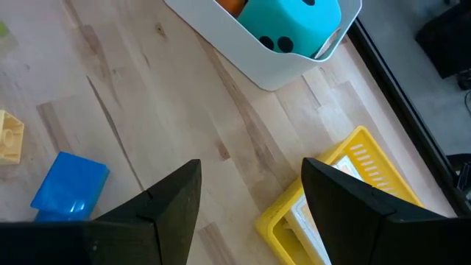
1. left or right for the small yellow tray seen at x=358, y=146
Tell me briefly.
Right for the small yellow tray.
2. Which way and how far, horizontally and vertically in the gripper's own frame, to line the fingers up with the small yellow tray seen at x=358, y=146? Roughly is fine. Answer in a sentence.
Shift 0.12 m right and 0.05 m down.
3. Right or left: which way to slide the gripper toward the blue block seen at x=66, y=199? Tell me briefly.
Confirmed: left.
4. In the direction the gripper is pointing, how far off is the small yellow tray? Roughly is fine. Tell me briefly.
Looks like 0.14 m.
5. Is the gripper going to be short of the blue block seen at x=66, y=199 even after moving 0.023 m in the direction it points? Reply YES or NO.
YES
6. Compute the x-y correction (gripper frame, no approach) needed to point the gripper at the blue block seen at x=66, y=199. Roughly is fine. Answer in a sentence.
You'd move 0.12 m left and 0.04 m down.
